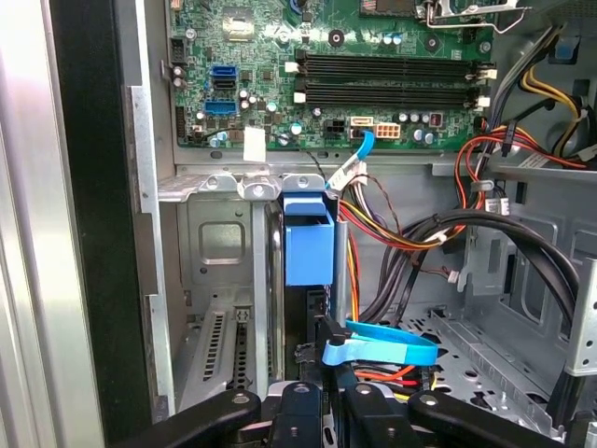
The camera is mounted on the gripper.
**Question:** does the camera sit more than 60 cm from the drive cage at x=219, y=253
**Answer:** no

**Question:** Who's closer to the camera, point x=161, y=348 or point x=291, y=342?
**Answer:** point x=161, y=348

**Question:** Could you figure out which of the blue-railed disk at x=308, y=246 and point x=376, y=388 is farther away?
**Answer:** the blue-railed disk at x=308, y=246

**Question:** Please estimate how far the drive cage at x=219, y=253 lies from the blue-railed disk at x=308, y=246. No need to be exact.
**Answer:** ~18 cm

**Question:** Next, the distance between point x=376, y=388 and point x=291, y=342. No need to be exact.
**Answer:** ~7 cm

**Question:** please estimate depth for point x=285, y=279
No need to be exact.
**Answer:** ~16 cm

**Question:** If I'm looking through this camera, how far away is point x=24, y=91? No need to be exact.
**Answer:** ~28 cm

